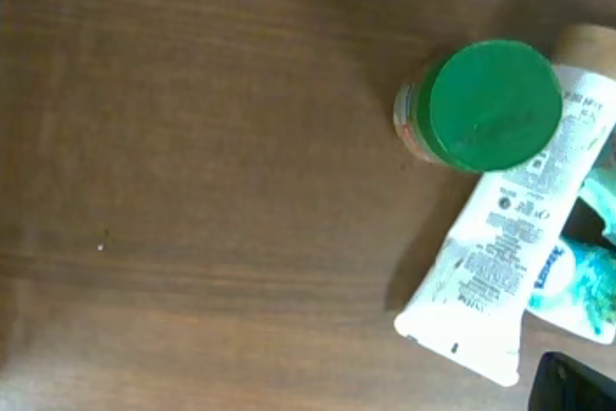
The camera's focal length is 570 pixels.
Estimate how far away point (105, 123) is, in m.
0.372
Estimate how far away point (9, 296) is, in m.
0.384
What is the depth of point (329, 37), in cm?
36.4
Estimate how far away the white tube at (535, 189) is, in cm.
33.8
